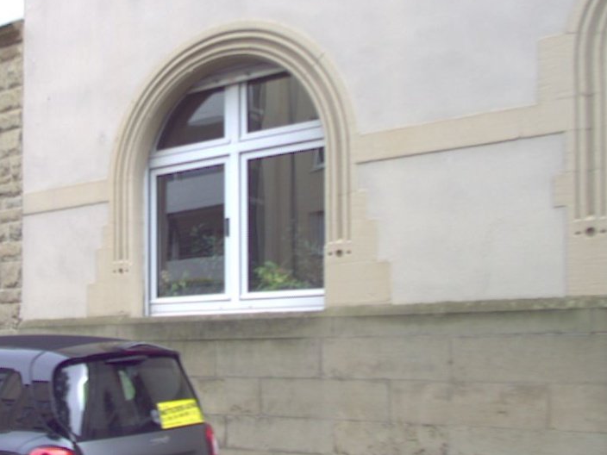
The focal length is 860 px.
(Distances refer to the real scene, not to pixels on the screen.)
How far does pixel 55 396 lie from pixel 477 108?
3555 millimetres

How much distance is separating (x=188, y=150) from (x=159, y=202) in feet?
1.76

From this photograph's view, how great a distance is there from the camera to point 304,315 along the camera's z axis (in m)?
6.44

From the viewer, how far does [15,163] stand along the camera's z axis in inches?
318

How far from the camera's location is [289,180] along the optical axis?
12.3 meters

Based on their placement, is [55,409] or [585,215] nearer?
[55,409]

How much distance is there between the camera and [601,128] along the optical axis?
589 centimetres

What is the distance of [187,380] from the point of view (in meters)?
4.74

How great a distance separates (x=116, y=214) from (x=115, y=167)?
0.40m

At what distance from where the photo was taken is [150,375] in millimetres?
4810

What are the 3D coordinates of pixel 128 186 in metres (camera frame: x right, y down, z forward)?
(-1.50, -0.37, 7.46)

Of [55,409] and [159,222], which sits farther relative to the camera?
[159,222]

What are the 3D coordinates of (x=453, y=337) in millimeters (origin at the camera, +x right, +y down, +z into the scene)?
(947, 714, 6009)

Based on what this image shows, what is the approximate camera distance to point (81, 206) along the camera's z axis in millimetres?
7631

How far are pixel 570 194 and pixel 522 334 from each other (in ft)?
2.85

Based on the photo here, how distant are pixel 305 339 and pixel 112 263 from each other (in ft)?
6.48

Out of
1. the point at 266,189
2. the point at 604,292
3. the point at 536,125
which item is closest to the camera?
the point at 604,292

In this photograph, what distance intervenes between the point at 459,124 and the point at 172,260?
2.81 meters

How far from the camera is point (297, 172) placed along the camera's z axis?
41.3 feet

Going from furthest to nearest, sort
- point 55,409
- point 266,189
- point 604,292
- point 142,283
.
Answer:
1. point 266,189
2. point 142,283
3. point 604,292
4. point 55,409

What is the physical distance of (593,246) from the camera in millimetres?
5764

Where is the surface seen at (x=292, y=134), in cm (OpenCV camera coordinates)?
(-11, -70, 705)
